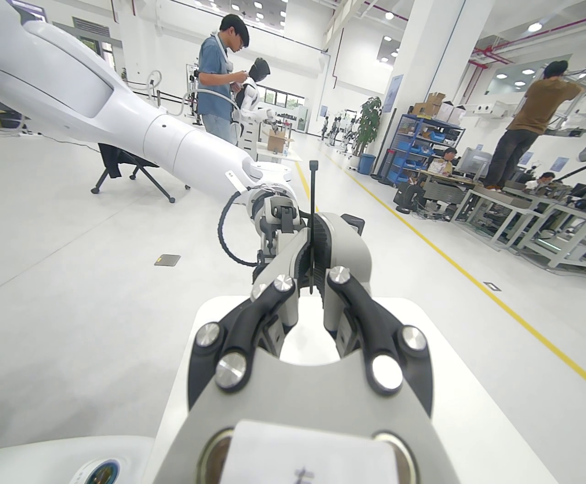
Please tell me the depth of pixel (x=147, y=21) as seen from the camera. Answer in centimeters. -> Around 518.9cm.
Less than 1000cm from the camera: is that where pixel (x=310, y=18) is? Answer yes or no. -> yes
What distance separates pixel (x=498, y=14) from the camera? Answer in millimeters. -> The camera is 4142mm from pixel (x=498, y=14).
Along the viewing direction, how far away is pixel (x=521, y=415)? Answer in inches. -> Close to 41.3in.
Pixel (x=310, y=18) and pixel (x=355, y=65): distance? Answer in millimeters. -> Just about 1786mm.
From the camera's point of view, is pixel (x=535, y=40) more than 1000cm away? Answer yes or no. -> no
